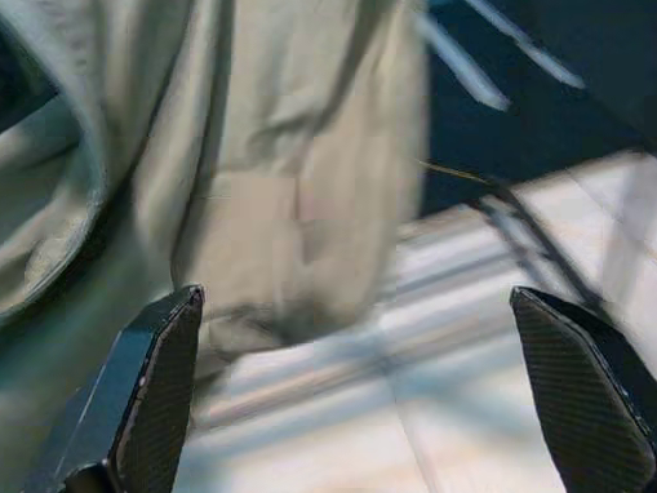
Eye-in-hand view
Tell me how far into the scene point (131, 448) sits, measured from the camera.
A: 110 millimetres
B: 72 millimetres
B
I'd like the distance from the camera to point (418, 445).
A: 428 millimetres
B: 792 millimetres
B
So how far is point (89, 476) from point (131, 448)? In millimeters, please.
7 millimetres
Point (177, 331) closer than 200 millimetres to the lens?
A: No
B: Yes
B
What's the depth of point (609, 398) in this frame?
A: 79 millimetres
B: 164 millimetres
A
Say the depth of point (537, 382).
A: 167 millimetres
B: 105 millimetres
B
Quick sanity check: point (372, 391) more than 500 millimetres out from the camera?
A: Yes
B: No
A
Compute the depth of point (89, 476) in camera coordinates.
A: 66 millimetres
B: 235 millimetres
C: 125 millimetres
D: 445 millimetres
A
